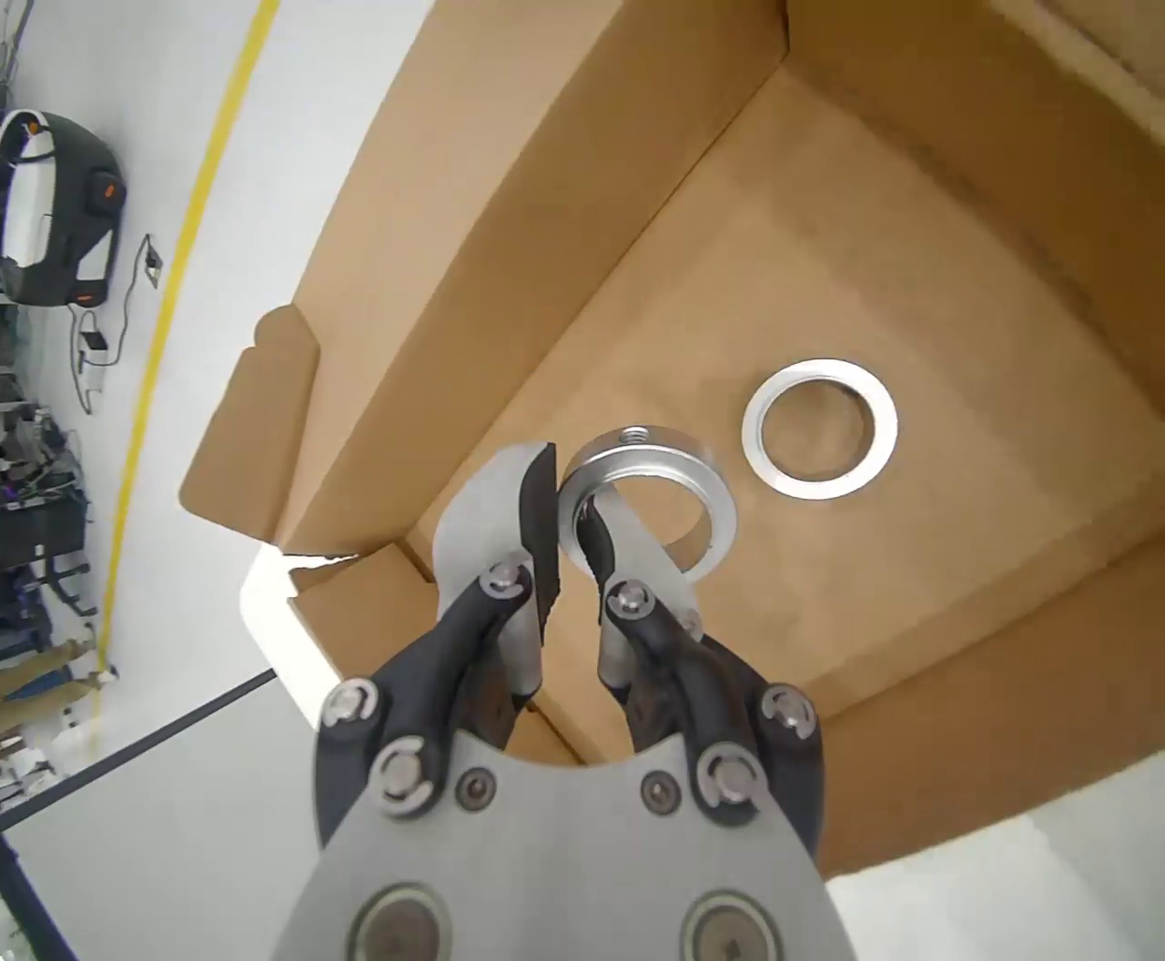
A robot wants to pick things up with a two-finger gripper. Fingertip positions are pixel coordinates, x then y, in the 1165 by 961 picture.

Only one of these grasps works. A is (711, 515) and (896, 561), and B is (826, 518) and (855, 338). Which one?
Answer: B

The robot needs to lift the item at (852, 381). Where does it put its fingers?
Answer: [[727, 477], [917, 373]]

